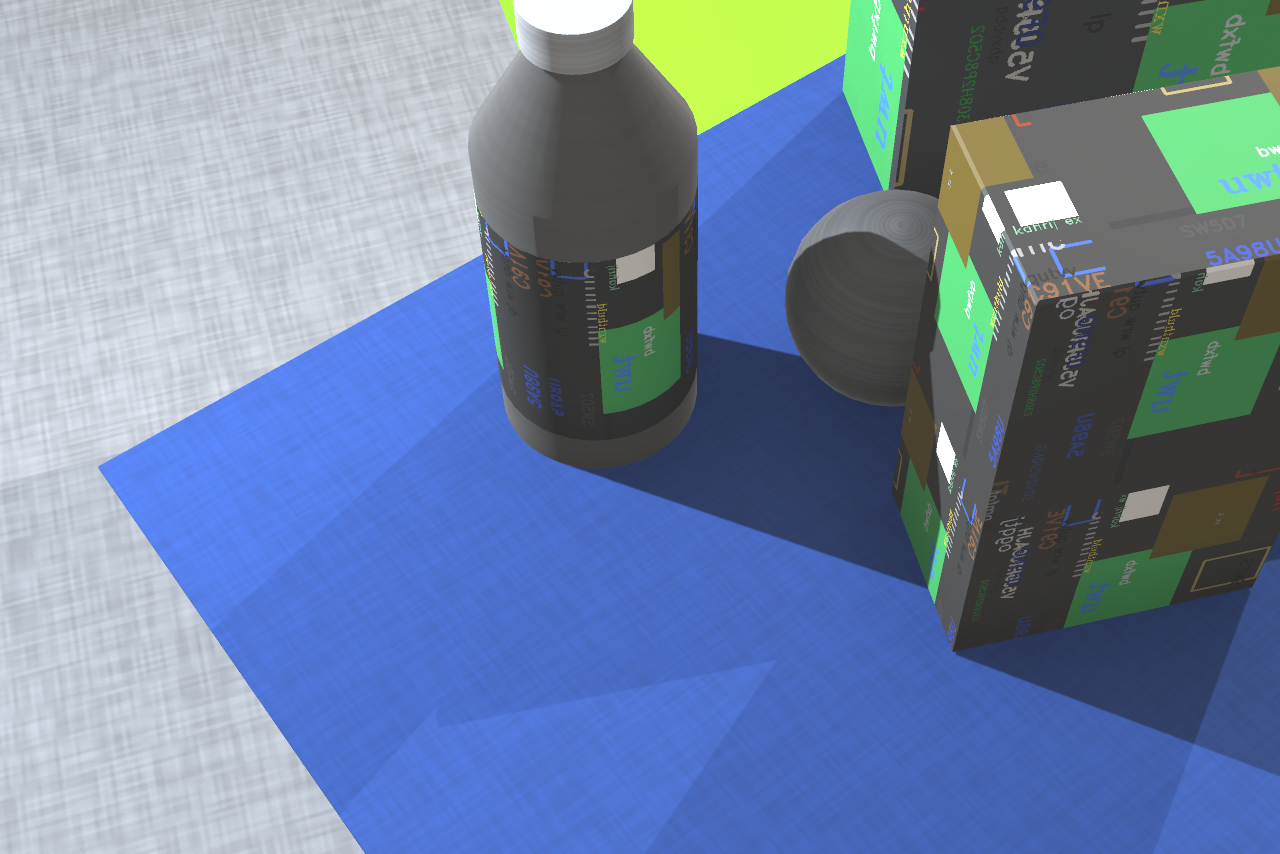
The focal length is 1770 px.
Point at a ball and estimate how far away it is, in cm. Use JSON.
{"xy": [863, 293], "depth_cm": 51.7}
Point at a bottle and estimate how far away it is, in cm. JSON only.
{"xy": [589, 236], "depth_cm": 46.7}
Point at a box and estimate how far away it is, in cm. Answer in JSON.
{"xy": [1098, 361], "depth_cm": 40.9}
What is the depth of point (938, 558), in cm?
50.6
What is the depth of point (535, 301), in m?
0.494
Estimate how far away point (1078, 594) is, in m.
0.500
